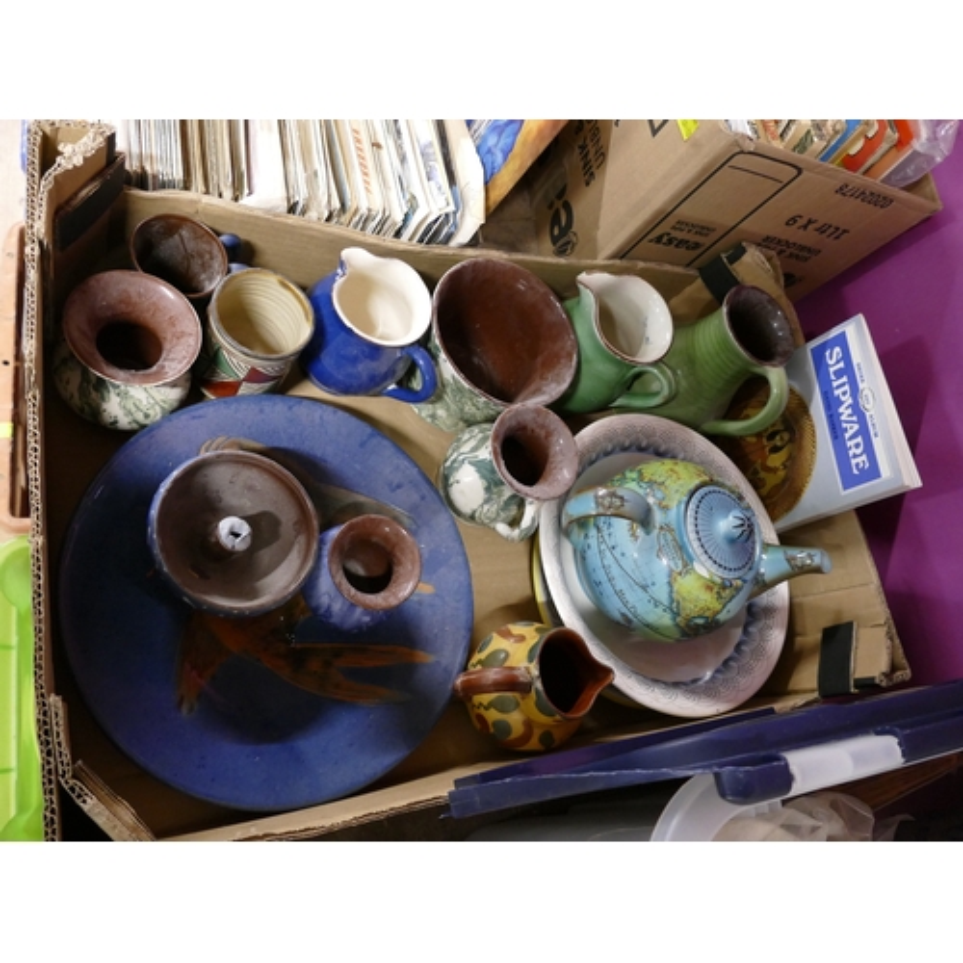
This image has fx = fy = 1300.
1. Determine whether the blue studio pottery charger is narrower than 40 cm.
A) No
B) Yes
B
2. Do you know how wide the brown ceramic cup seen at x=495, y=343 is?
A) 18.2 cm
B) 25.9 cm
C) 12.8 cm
C
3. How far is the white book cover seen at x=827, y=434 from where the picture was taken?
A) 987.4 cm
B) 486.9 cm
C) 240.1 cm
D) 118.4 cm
D
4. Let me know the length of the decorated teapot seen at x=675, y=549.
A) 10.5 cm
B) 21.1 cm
B
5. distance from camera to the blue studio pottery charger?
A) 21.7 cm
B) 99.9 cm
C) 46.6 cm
B
